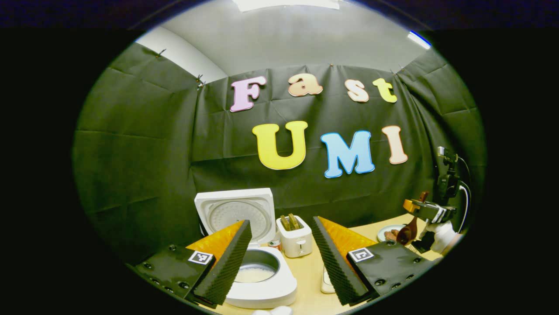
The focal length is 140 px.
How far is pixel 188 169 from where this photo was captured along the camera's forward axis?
2.888 ft

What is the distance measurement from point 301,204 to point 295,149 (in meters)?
0.403

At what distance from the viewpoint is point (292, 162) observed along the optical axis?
2.882 ft

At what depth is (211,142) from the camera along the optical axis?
3.093 ft

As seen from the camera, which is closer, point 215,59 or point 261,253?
point 261,253

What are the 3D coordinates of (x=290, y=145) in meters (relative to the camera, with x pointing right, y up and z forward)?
(0.075, 0.090, 0.897)

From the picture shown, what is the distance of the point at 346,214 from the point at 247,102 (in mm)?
1171

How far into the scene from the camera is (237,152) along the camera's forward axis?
0.918 metres

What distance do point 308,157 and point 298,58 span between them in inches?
95.36

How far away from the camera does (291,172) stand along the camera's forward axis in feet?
2.877

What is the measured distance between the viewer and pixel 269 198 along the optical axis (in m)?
0.406

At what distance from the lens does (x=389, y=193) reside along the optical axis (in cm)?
75.0

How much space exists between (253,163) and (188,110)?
765 millimetres

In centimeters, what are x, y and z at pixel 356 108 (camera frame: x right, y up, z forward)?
(56.5, 40.9, 84.6)

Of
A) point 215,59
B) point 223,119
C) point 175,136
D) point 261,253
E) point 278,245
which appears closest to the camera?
point 261,253

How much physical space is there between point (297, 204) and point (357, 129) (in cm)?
70.8

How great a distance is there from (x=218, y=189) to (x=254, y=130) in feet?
1.759

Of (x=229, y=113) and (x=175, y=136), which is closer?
(x=175, y=136)

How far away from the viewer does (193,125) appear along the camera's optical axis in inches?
38.59

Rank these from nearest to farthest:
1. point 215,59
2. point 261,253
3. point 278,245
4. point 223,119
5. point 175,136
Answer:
point 261,253 < point 278,245 < point 175,136 < point 223,119 < point 215,59

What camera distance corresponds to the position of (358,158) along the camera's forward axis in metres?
0.830

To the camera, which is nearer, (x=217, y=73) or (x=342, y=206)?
(x=342, y=206)

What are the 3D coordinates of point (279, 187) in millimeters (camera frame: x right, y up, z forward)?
(4, -217, 875)
